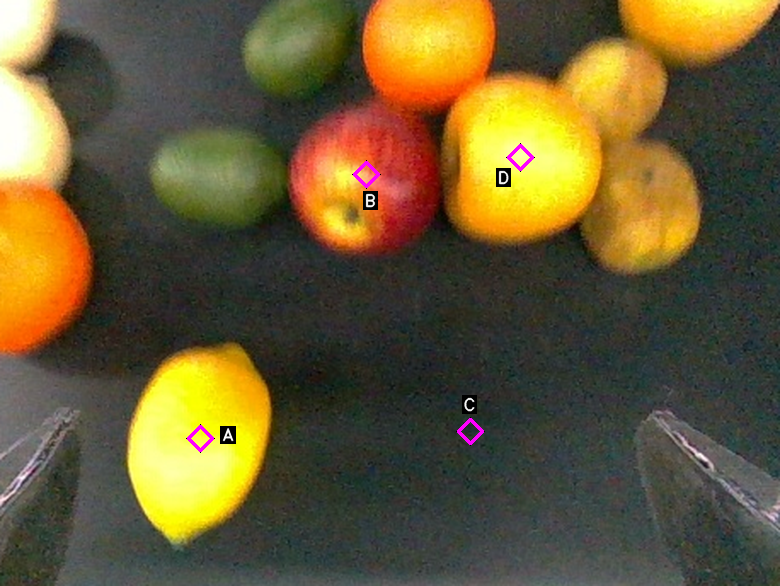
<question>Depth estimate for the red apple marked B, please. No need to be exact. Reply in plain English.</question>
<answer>Roughly 346 mm from the viewpoint.</answer>
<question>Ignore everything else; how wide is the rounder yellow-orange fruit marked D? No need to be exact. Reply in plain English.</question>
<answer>Around 80 mm across.</answer>
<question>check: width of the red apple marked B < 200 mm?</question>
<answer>yes</answer>
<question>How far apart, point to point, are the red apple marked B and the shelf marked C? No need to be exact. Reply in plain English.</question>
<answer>roughly 141 mm</answer>
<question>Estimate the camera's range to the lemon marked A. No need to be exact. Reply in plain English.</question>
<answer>Roughly 302 mm from the viewpoint.</answer>
